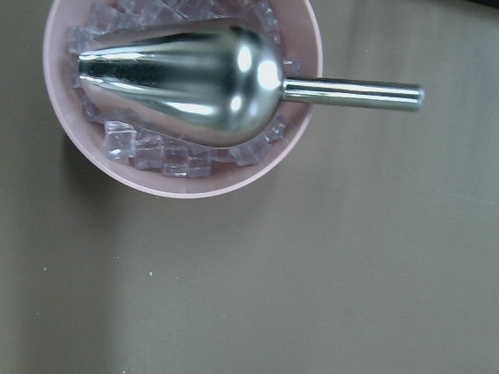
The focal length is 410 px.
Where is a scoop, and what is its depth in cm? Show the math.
Pixel: (209, 85)
Edges: (246, 25), (256, 133)
Span in pixels = √((256 − 246)² + (133 − 25)²) = 108 px
True span ≈ 7.5 cm
Distance = focal length × true span ÷ span in pixels = 410 × 7.5 ÷ 108 = 28.5 cm
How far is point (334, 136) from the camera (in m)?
0.40
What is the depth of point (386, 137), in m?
0.41
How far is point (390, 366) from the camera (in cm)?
41.7
